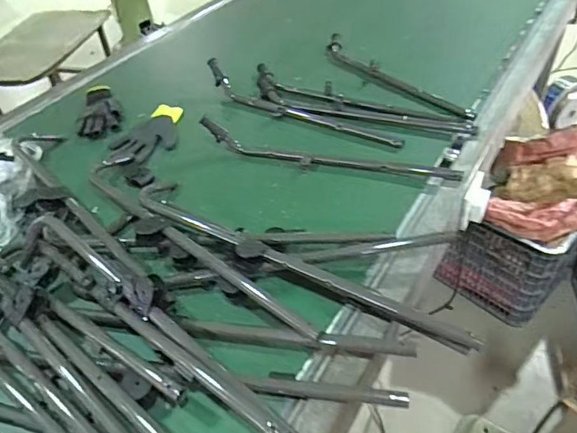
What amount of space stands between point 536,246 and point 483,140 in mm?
552

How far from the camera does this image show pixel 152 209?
80.9cm

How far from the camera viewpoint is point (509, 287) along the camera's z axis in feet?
5.023

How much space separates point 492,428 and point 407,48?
1.088 m

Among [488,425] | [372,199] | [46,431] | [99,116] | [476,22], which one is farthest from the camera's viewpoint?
[476,22]

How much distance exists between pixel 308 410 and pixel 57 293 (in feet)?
1.481

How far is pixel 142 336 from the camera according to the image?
65.3cm

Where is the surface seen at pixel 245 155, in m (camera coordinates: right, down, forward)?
(-0.093, -0.132, 1.005)

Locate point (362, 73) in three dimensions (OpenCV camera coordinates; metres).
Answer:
(0.193, -0.370, 1.195)

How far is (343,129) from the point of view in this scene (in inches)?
39.95

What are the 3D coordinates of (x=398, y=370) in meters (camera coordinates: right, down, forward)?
(0.365, 0.512, 1.530)

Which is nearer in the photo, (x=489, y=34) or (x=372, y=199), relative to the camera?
(x=372, y=199)

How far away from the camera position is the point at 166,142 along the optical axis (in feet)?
3.459

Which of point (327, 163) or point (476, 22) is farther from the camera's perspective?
point (476, 22)

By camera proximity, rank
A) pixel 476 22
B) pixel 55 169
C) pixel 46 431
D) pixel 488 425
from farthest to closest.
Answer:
pixel 476 22, pixel 488 425, pixel 55 169, pixel 46 431

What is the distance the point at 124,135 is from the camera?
1089mm

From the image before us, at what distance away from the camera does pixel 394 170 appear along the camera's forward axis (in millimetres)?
916

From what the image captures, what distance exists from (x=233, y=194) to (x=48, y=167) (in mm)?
435

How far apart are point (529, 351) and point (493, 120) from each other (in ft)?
3.065

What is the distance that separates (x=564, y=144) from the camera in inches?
54.17

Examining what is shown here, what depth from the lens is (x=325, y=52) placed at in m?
1.346

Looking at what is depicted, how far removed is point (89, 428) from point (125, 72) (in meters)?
1.066

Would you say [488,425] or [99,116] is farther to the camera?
[488,425]
